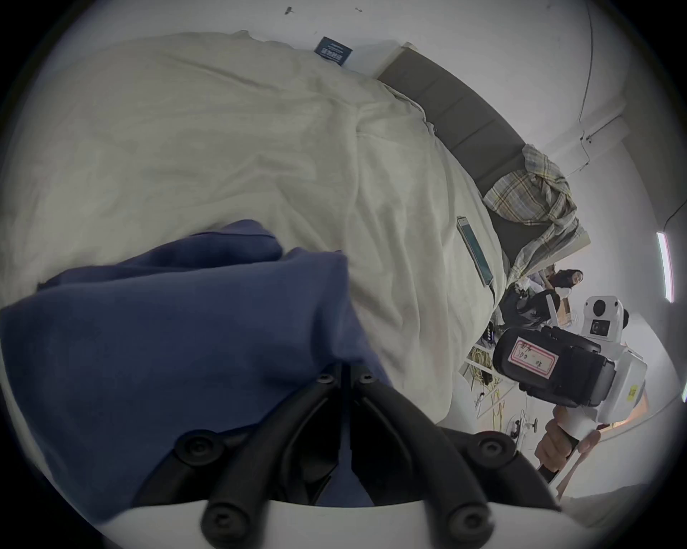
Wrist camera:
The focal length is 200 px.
Q: What is the depth value of point x=364, y=290?
[a] 17 centimeters [b] 9 centimeters
A: [a]
Q: Say how far point x=252, y=324 is from point x=200, y=333. Round it.
A: 3 centimeters
Q: Could you estimate how much farther point x=220, y=227 is from the camera than point x=185, y=310?
[a] 2 centimeters [b] 3 centimeters
A: [b]
Q: Would you say point x=478, y=326 or point x=252, y=324 is farther from the camera?
[a] point x=252, y=324 [b] point x=478, y=326
A: [b]
